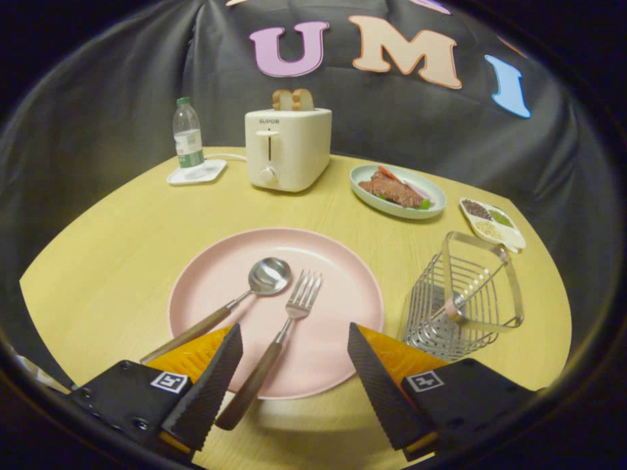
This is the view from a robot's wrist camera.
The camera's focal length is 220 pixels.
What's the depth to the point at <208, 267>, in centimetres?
23.0 cm
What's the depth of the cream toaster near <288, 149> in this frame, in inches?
13.2 in
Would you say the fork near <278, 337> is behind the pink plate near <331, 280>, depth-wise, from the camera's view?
no
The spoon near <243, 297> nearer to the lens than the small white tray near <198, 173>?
yes
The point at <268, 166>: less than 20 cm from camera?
no
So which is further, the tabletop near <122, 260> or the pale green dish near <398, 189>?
the pale green dish
